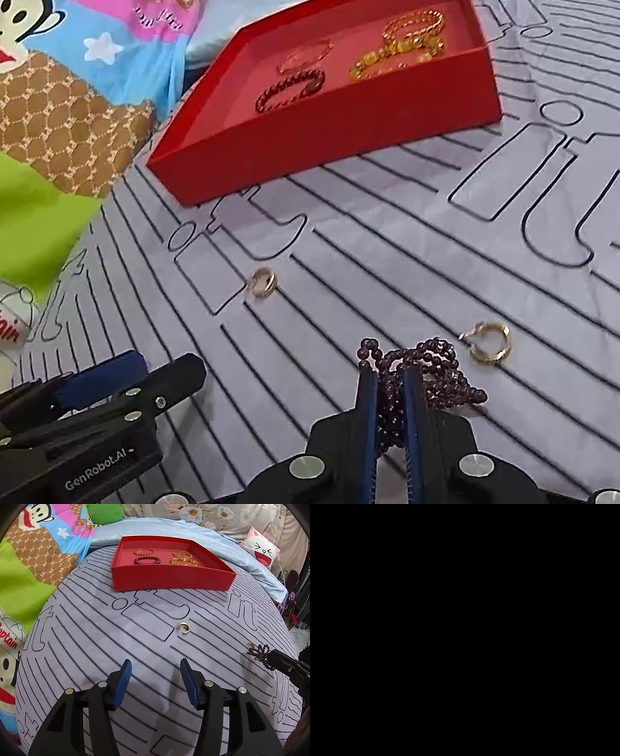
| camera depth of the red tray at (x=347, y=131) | 255 millimetres |
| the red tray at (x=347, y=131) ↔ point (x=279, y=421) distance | 166 millimetres |
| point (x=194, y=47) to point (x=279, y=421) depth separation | 358 millimetres |
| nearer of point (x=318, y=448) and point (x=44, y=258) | Point (x=318, y=448) |
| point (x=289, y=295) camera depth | 226 millimetres |
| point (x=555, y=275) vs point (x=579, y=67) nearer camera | Point (x=555, y=275) |
